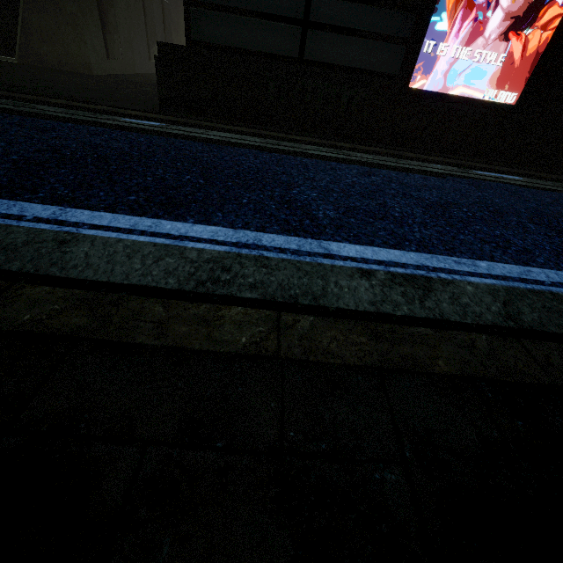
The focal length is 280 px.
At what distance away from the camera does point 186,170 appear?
2932 millimetres

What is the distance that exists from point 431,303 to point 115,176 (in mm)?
2767

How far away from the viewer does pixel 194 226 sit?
201cm

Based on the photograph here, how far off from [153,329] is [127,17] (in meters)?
13.7

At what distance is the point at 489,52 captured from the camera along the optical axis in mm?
4645

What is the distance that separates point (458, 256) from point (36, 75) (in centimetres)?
983

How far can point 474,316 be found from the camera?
1655 millimetres

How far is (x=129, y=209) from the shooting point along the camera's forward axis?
6.81ft

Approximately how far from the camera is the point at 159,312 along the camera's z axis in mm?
1280

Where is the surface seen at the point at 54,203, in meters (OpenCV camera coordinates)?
(-1.61, -0.55, 2.00)

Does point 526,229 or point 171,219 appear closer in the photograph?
point 171,219

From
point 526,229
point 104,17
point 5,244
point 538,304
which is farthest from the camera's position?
point 104,17

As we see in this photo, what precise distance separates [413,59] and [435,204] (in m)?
3.23

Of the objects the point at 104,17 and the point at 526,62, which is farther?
the point at 104,17

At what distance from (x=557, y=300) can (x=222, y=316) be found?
217 cm

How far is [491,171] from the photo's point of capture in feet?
16.9

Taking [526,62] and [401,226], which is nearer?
[401,226]

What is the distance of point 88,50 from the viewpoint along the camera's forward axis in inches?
322

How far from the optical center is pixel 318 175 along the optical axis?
11.2ft

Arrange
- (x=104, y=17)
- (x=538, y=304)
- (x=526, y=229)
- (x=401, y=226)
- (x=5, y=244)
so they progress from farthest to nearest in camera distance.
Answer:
(x=104, y=17) → (x=526, y=229) → (x=401, y=226) → (x=538, y=304) → (x=5, y=244)

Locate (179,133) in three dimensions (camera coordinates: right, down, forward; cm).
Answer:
(-152, -221, 420)

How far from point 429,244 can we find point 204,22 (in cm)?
539

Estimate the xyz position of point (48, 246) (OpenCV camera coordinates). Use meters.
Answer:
(-1.32, -0.20, 1.60)
